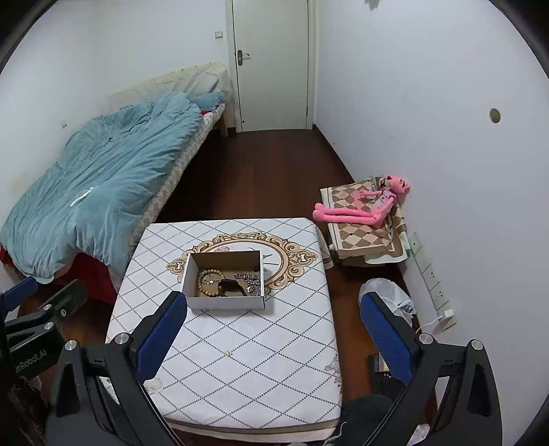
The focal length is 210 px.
1. Taking the small white cardboard box at pixel (225, 303) as the closer one, how much farther is the pink plush toy at pixel (379, 216)? (Unit: inches)
15.2 in.
2. Tell me the distance from the camera to the patterned table at pixel (240, 360). (Unit: inches)
14.8 in.
3. Is pixel (265, 125) nearer to the point the photo was taken from than the white plastic bag at pixel (391, 295)? Write 1 for yes and 0 for no.
0
4. Checking: how far is pixel (125, 381) from my camera right now? (Unit: inches)
1.7 in.
5. what depth is pixel (204, 207) at
(Unit: inches)
55.2 in.
